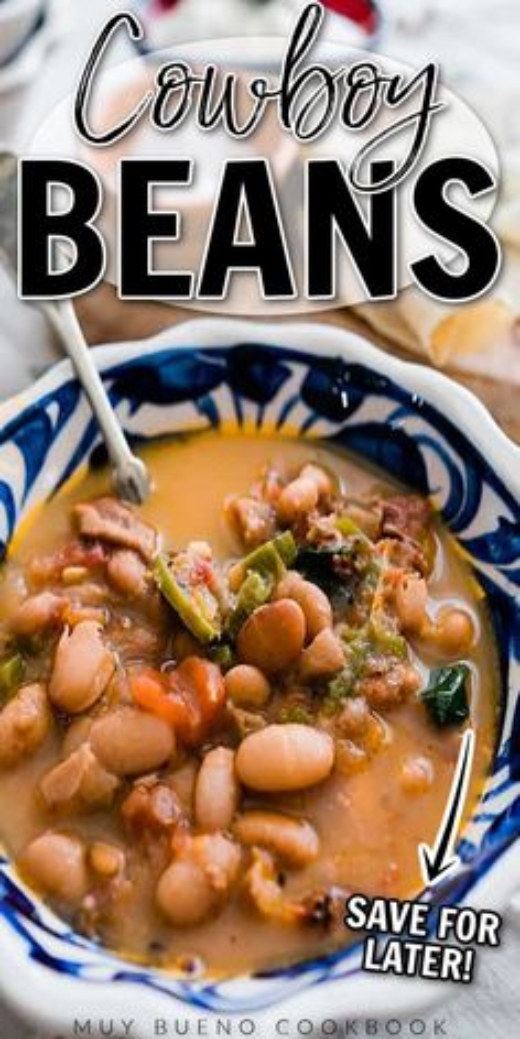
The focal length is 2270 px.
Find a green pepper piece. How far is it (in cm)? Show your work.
Position in the image: (188, 597)
Edge pixels: (159, 555), (214, 639)
Apparent size = sqrt((214 - 159)^2 + (639 - 555)^2) = 100 px
True size: about 1.7 cm
Depth = focal length * true size / apparent size = 2270 * 1.7 / 100 = 38.6 cm
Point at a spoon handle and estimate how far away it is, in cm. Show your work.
Position in the image: (100, 403)
Edge pixels: (56, 300), (139, 502)
Apparent size = sqrt((139 - 56)^2 + (502 - 300)^2) = 218 px
True size: about 4.0 cm
Depth = focal length * true size / apparent size = 2270 * 4.0 / 218 = 41.7 cm
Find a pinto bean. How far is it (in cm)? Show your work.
Position in the image: (285, 758)
Edge pixels: (236, 764), (333, 751)
Apparent size = sqrt((333 - 236)^2 + (764 - 751)^2) = 98 px
True size: about 1.6 cm
Depth = focal length * true size / apparent size = 2270 * 1.6 / 98 = 37.1 cm
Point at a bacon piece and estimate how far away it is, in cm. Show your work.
Position in the image: (115, 525)
Edge pixels: (76, 505), (155, 544)
Apparent size = sqrt((155 - 76)^2 + (544 - 505)^2) = 88 px
True size: about 1.6 cm
Depth = focal length * true size / apparent size = 2270 * 1.6 / 88 = 41.3 cm
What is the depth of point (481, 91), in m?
0.479
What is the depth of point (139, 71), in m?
0.454
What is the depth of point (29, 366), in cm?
44.0
